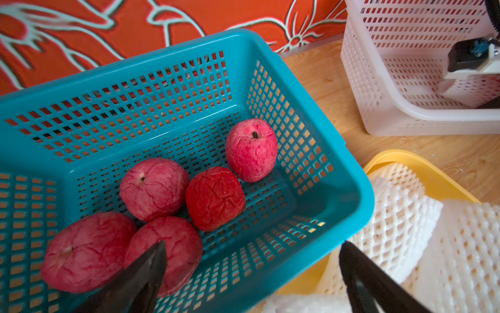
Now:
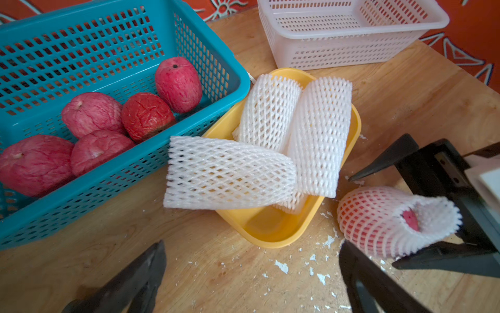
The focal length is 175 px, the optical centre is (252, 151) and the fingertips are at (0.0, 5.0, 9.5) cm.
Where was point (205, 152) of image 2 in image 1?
out of view
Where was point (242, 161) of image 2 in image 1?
out of view
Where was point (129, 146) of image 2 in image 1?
[196, 255]
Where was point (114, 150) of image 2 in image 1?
[178, 262]
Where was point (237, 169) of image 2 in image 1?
out of view
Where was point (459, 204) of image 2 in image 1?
out of view
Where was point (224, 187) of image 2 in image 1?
out of view
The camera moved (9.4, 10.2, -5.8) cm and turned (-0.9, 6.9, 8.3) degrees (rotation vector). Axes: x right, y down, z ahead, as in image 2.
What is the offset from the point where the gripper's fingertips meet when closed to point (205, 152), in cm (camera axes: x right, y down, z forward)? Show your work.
Same point in image 1: out of view, so can't triangulate
Depth by eye ~ 17.5 cm
Right of the camera = (x - centre x) * depth / focal length = (205 - 252) * 17.5 / 175 = -4.7 cm
Down from the camera = (y - centre y) * depth / focal length = (152 - 151) * 17.5 / 175 = 0.1 cm
From the fingertips = (right, down, depth) - fingertips = (-4.7, 0.1, 17.5) - (0.0, 5.0, 9.5) = (-4.7, -4.9, 8.0) cm
If I closed now, would that point be between the fingertips? no
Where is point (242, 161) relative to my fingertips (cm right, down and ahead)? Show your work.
Same point in image 1: out of view, so can't triangulate
Depth by eye ~ 18.0 cm
Right of the camera = (x - centre x) * depth / focal length = (242 - 252) * 18.0 / 175 = -1.0 cm
Down from the camera = (y - centre y) * depth / focal length = (161 - 151) * 18.0 / 175 = 1.0 cm
From the fingertips = (right, down, depth) - fingertips = (-1.0, 1.0, 18.0) - (0.0, 5.0, 9.5) = (-1.0, -4.0, 8.5) cm
If I closed now, would that point be between the fingertips? no
